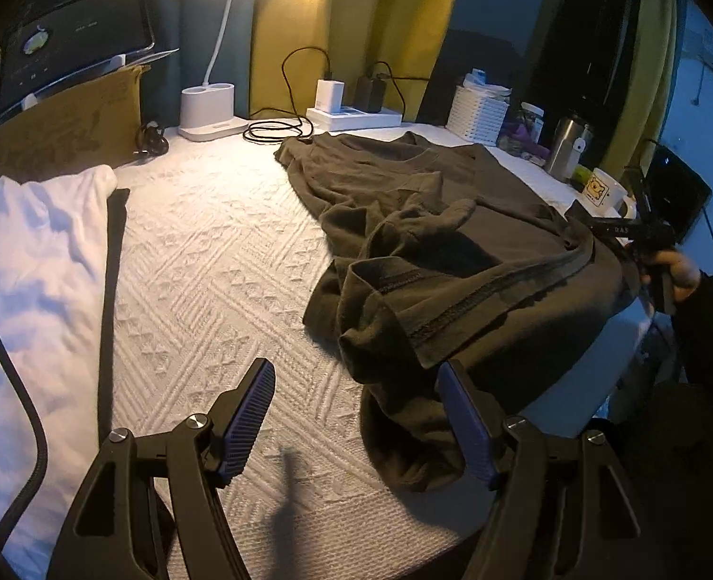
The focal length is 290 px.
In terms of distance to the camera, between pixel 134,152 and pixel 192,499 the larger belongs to pixel 134,152.
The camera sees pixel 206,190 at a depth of 24.5 cm.
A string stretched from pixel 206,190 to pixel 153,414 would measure 21.3 cm.
